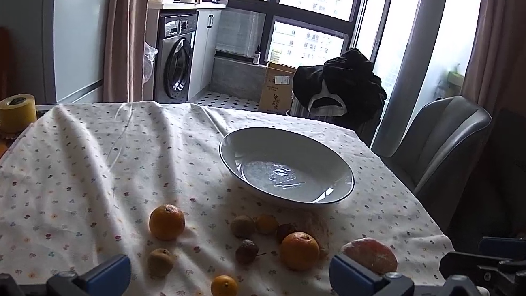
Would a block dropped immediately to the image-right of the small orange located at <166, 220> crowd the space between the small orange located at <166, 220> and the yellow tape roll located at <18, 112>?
no
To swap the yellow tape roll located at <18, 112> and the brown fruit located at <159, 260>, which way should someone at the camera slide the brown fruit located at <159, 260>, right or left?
left
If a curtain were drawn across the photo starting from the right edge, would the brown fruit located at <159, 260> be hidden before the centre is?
no
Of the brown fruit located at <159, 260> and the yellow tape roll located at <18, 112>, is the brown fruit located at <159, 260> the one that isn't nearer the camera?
no
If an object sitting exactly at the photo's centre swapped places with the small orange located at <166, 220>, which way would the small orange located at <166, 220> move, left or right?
right
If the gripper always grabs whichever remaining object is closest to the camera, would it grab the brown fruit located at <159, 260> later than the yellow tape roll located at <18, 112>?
no
